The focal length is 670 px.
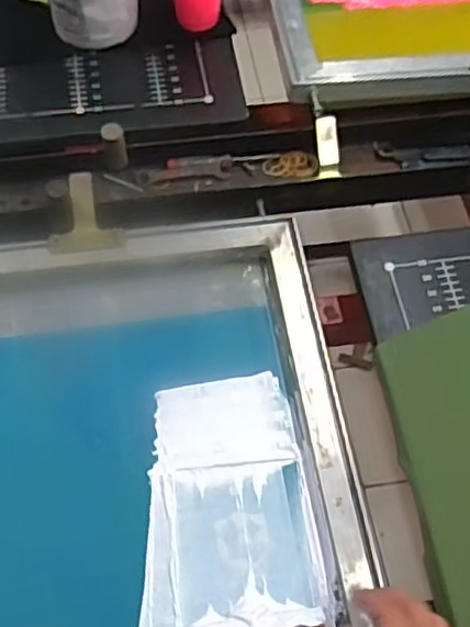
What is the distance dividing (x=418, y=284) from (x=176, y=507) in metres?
0.36

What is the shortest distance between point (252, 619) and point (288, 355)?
0.26m

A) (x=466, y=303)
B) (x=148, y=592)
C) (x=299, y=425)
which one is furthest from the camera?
(x=466, y=303)

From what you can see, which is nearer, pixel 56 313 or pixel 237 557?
pixel 237 557

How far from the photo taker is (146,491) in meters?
0.61

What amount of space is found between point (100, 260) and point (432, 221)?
50.97 inches

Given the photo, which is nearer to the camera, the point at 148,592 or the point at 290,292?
the point at 148,592

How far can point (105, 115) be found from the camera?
0.85 meters

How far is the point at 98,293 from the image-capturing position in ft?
2.35

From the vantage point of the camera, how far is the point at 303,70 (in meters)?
0.79

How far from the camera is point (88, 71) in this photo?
34.85 inches

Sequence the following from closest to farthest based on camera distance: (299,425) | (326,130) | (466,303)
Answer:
(299,425) < (466,303) < (326,130)

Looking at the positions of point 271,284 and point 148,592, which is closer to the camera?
point 148,592

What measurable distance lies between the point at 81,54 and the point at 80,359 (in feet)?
1.40

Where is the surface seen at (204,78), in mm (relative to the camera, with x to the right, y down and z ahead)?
(-40, -281, 892)

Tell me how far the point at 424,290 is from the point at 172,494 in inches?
13.77

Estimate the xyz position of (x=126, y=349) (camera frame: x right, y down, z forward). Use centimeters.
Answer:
(-11.2, 4.1, 68.7)

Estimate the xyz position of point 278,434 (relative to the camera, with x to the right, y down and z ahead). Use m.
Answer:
(0.041, 0.121, 0.647)

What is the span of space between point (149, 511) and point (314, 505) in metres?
0.15

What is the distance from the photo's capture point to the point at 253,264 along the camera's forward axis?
73.0cm

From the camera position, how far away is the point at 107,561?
22.94 inches

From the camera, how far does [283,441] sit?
2.109ft

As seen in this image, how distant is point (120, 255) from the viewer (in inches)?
28.69
